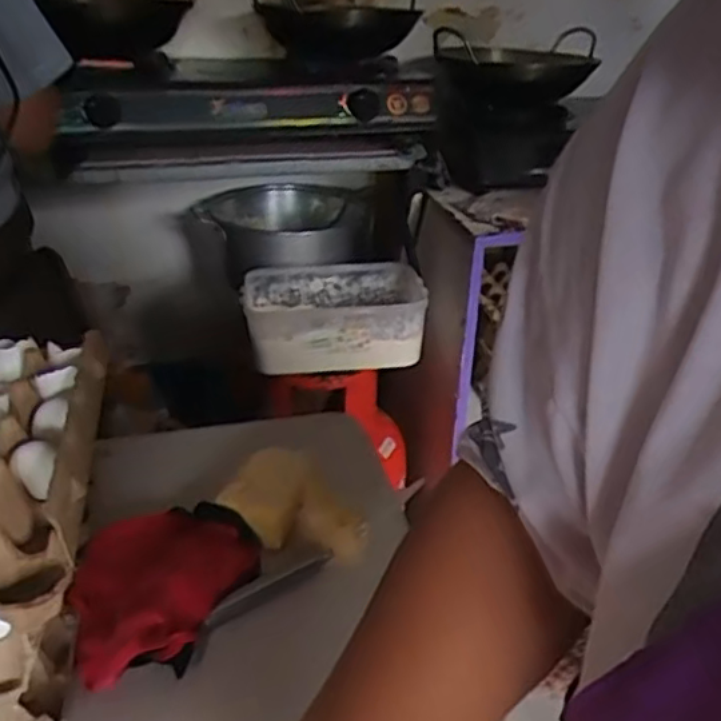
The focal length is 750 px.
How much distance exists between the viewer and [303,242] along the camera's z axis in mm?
1364

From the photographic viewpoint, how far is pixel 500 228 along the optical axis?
1165 mm

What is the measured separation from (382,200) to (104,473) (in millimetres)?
865

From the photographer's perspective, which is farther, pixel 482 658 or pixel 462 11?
pixel 462 11

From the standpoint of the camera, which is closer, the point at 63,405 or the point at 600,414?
the point at 600,414

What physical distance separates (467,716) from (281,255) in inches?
42.95

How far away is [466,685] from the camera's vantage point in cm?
33.0

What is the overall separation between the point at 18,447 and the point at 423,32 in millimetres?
1270

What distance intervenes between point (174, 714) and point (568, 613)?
0.296 meters

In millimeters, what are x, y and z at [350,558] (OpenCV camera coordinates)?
(-8, 162, 615)

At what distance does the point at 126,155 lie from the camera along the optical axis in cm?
119.5

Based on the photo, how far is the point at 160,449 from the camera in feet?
2.453

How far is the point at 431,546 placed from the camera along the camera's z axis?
13.66 inches

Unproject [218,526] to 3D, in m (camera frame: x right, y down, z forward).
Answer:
(-0.117, 0.136, 0.615)

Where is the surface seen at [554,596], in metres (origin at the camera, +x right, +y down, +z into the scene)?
(0.088, 0.106, 0.338)

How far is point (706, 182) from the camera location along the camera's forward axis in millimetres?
203

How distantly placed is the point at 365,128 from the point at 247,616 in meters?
0.918

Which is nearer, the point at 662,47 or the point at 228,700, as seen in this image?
the point at 662,47

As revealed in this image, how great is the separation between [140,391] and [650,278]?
1384mm

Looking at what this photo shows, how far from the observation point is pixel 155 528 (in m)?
0.619

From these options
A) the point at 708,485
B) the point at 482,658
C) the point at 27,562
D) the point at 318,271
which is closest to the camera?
the point at 708,485

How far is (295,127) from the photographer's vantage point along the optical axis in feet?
3.959

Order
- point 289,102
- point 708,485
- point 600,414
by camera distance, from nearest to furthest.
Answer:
point 708,485 < point 600,414 < point 289,102
